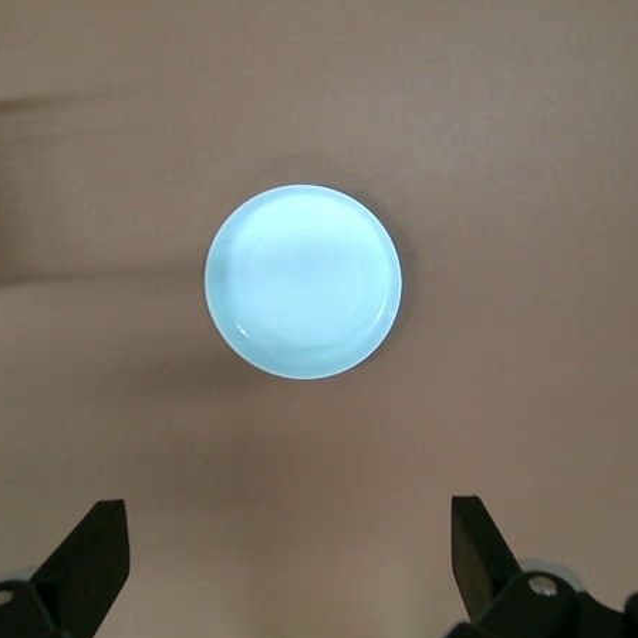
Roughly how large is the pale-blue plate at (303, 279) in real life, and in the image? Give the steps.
Real size ≈ 18.6 cm
Opposite edges: (233, 212), (373, 352)
Size in pixels = sqrt((373 - 233)^2 + (352 - 212)^2) = 198 px
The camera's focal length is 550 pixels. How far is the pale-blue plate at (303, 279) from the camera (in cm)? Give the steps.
Depth = focal length * real size / size in pixels = 550 * 18.6 / 198 = 51.7 cm
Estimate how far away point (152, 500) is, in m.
0.59
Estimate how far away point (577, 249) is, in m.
0.51
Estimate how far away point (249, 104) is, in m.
0.50
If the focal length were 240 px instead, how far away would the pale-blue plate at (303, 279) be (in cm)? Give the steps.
Depth = focal length * real size / size in pixels = 240 * 18.6 / 198 = 22.5 cm
